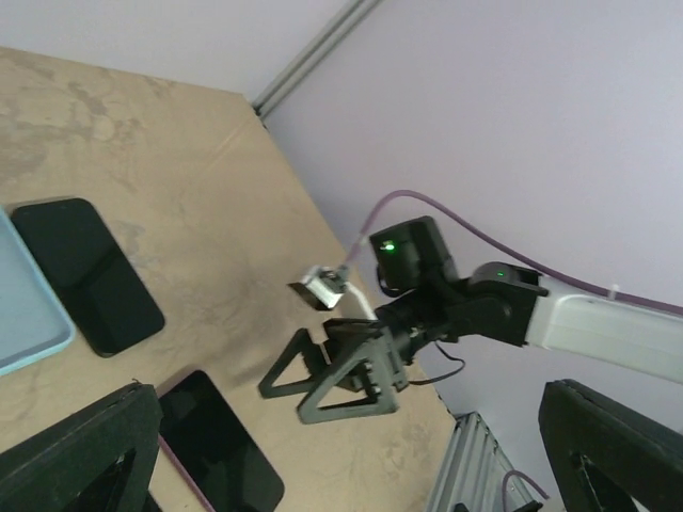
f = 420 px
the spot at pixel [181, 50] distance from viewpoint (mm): 579
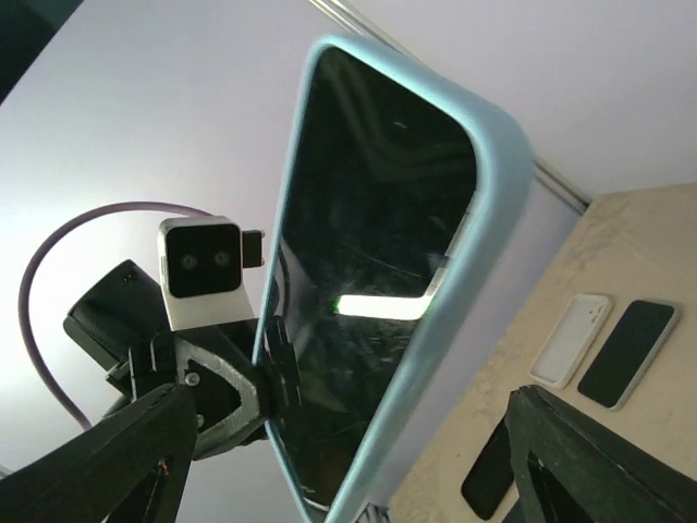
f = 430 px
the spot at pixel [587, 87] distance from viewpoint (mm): 573
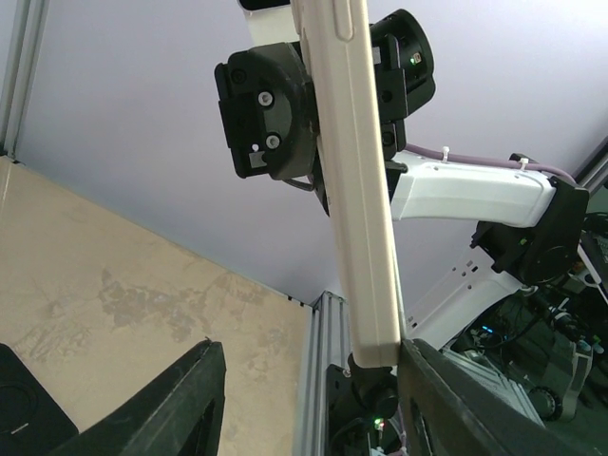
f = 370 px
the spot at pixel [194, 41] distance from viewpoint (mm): 645
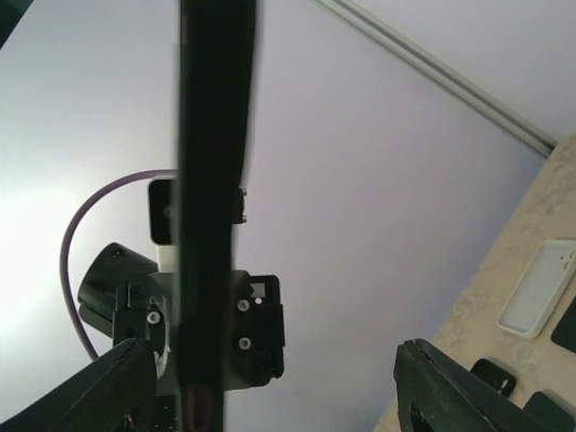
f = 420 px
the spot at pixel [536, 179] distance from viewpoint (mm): 764
